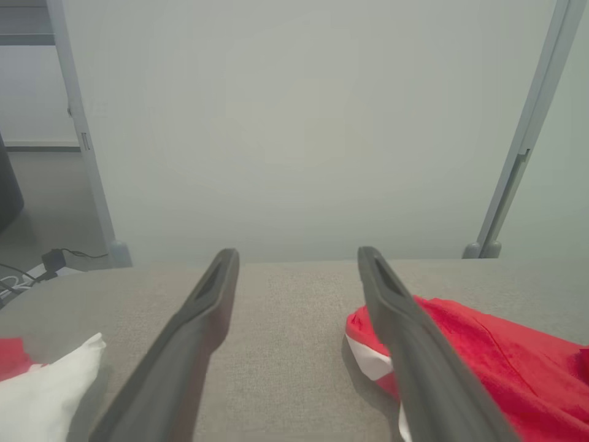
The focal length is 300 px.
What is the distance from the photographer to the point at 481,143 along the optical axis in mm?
713

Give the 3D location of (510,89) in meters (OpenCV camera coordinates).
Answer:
(0.485, -0.297, 0.661)

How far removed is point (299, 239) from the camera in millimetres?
794

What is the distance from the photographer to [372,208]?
0.769 metres

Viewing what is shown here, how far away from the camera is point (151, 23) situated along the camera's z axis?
0.568 metres

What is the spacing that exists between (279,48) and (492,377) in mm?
623

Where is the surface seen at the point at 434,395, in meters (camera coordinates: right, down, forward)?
(0.027, 0.034, 0.056)

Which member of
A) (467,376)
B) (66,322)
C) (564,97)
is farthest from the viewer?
(564,97)

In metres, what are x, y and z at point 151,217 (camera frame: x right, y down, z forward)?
(-0.344, -0.008, 0.740)

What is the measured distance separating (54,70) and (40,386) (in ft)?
9.918

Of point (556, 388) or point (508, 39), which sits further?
point (508, 39)

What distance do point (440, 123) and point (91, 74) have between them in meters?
0.738

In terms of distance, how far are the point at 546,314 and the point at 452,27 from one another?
0.565 meters

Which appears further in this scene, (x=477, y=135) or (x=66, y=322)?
(x=477, y=135)

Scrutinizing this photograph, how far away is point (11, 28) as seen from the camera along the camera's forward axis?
608 millimetres

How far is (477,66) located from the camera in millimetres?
637

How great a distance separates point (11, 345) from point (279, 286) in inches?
11.05

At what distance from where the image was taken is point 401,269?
0.463 metres

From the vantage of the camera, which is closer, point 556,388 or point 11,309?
point 556,388

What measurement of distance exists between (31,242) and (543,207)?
1.898 meters

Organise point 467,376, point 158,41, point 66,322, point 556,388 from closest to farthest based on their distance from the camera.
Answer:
point 467,376, point 556,388, point 66,322, point 158,41

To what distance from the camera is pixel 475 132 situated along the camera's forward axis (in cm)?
69.9

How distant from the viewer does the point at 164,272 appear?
453 mm
